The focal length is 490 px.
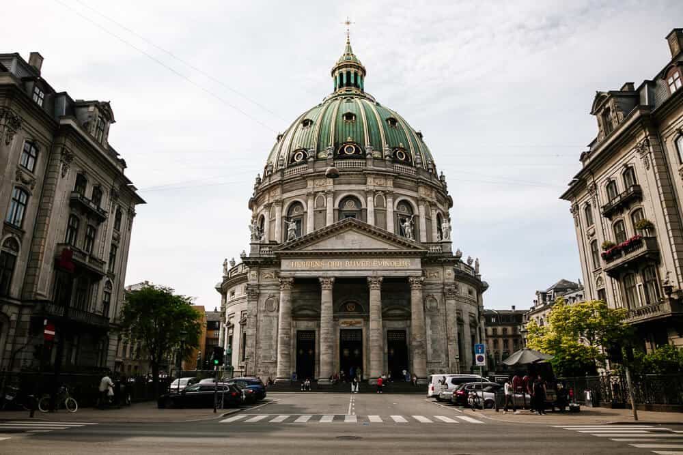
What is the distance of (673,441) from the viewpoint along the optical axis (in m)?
12.2

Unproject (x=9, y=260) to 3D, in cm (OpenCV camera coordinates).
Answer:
(-1850, 186, 2720)

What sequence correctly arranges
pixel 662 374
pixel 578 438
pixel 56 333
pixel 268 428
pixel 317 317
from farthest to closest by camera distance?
1. pixel 317 317
2. pixel 56 333
3. pixel 662 374
4. pixel 268 428
5. pixel 578 438

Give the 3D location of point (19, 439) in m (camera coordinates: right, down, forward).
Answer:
(-8.15, 5.37, 12.36)

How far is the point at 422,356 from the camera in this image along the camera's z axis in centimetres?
4362

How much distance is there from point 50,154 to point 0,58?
241 inches

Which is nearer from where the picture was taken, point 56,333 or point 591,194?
point 56,333

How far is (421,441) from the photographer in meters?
12.6

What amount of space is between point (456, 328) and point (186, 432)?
37.9 m

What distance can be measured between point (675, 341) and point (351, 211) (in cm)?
3686

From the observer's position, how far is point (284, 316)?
45281 mm

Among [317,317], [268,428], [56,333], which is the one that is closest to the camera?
[268,428]

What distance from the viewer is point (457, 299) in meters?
56.1

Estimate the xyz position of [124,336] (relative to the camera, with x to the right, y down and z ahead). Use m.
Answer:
(-17.53, 8.83, 39.50)

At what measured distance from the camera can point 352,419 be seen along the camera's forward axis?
62.8 ft

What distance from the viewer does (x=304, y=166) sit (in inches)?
2400

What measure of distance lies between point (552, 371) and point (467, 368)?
94.4 feet

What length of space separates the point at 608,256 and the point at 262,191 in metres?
42.9

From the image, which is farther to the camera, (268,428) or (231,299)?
(231,299)

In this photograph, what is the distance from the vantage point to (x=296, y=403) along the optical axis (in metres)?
28.2

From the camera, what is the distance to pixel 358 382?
42.8 m

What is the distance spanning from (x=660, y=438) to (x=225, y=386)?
18735 millimetres

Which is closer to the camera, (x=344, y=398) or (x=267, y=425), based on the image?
(x=267, y=425)
